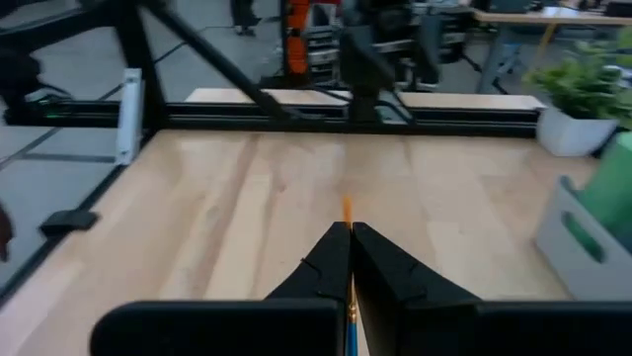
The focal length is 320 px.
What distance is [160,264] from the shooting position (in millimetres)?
336

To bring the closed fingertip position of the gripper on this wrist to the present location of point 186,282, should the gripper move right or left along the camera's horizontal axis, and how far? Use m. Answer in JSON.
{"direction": "left", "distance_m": 0.142}

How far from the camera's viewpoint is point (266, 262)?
33.9 centimetres

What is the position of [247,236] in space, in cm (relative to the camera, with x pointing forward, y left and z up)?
(36.7, 8.0, -6.5)

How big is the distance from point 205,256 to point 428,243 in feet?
0.807

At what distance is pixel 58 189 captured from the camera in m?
0.434

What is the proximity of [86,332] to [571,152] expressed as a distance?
661 mm

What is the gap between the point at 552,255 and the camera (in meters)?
0.328

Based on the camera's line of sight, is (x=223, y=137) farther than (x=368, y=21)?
Yes

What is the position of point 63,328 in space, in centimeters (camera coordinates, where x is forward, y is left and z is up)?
(28.0, 22.5, -13.2)

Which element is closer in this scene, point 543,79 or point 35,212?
point 35,212

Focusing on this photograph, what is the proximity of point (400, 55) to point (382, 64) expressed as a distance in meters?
0.067

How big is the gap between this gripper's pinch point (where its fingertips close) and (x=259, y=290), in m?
0.232

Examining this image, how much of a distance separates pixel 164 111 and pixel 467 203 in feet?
1.654

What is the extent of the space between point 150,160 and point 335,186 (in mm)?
288

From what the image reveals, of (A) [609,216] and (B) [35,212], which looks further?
(B) [35,212]

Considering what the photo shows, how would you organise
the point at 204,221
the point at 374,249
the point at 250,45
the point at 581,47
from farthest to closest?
the point at 250,45
the point at 581,47
the point at 204,221
the point at 374,249

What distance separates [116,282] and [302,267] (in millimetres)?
328

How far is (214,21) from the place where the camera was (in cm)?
426.0

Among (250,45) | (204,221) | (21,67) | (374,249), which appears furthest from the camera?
(250,45)

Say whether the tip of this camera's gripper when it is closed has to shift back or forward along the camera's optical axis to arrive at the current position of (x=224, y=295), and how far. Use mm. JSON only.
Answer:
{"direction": "forward", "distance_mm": 199}

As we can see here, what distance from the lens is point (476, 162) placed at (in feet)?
1.602

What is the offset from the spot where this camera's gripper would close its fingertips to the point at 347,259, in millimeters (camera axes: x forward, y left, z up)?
(-33, 4, 0)

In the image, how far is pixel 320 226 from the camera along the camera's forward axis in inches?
14.95

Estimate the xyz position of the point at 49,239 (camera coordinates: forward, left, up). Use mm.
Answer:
(362, 307, -69)

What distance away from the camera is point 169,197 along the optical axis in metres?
0.421

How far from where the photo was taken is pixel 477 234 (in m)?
0.370
